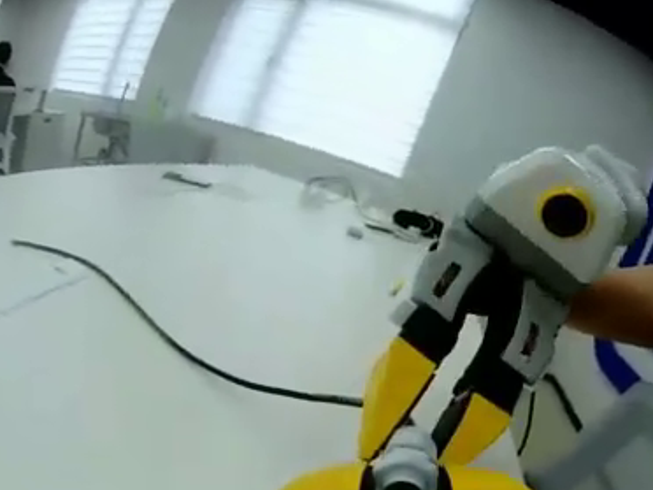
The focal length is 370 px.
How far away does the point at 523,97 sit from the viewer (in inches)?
83.74

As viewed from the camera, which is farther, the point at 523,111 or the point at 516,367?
the point at 523,111

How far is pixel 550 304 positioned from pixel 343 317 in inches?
16.20

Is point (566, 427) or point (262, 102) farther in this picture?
point (262, 102)

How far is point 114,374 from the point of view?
289mm

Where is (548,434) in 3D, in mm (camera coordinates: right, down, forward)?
(1281, 1107, 1692)

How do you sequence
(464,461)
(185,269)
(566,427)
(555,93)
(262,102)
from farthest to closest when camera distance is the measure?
(262,102) → (555,93) → (566,427) → (185,269) → (464,461)

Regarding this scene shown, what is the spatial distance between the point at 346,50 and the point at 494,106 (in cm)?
110.5

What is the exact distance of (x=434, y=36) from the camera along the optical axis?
224.5 centimetres

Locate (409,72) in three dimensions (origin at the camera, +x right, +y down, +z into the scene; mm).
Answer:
(515, -1207, 2341)

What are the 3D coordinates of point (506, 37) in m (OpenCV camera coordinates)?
(1.142, -1.507, 2.090)

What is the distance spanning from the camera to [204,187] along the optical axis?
1199 millimetres

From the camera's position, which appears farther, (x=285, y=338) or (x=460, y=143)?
(x=460, y=143)

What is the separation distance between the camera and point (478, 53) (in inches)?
85.52

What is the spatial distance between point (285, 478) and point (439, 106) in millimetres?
2479

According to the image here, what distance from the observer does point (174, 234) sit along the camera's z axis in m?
0.688

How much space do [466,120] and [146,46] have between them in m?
2.947

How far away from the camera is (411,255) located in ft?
3.819

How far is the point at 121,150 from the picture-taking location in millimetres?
2732

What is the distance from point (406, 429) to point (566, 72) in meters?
2.768

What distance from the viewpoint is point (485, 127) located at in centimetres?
224.5

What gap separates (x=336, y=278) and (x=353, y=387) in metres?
0.348

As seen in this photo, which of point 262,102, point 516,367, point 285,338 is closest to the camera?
point 516,367
